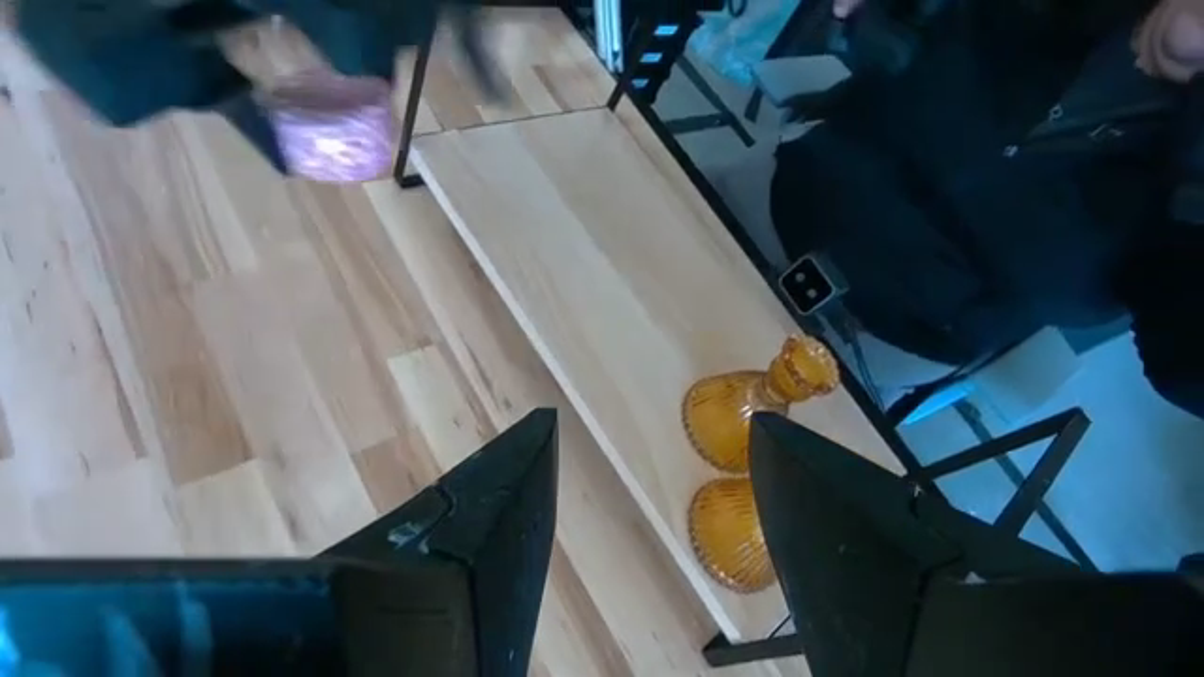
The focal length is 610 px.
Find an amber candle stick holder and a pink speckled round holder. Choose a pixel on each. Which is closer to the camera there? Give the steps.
Amber candle stick holder: pixel (728, 395), depth ≈ 39.6 cm
Pink speckled round holder: pixel (328, 106), depth ≈ 29.6 cm
Comparison: 29.6 < 39.6
Closer to the camera: pink speckled round holder
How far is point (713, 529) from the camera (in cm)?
35.9
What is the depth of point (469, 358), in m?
0.420
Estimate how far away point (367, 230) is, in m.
0.440
